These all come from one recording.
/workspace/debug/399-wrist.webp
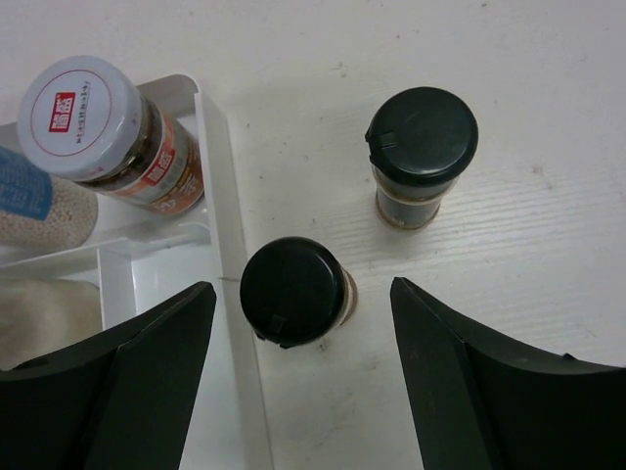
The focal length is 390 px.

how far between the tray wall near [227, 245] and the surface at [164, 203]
5.0 cm.

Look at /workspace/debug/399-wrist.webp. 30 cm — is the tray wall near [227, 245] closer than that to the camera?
Yes.

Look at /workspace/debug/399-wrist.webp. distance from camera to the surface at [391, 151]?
14.6 cm.

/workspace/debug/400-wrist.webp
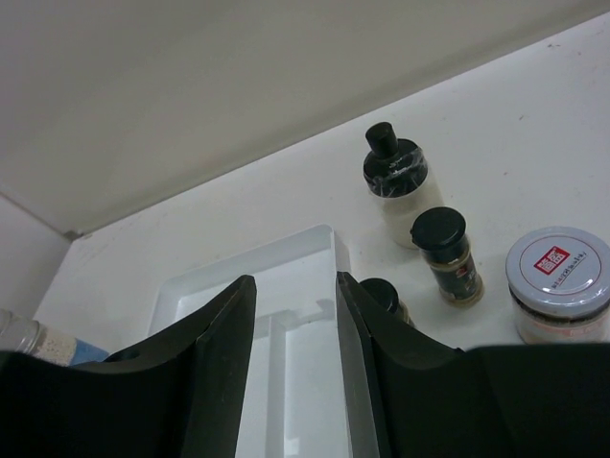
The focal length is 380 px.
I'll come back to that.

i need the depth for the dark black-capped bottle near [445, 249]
27.9 cm.

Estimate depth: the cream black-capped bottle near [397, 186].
34.0 cm.

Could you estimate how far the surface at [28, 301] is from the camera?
80.9 cm.

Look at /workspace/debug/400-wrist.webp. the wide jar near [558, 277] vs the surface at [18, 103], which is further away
The surface at [18, 103].

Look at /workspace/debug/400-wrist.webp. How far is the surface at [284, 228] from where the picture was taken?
53.5 cm.

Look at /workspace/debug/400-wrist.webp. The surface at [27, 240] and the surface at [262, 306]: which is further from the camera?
The surface at [27, 240].

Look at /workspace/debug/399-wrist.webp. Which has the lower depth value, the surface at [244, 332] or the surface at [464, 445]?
The surface at [464, 445].

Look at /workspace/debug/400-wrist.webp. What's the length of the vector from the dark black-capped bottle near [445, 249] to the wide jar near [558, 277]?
7.3 cm.

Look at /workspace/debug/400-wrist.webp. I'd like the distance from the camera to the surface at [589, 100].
41.6 cm.

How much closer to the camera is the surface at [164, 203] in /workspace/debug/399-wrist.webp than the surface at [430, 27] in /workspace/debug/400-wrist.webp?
29.0 cm.

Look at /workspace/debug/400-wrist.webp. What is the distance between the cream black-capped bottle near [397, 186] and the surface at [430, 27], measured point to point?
32.5 cm.

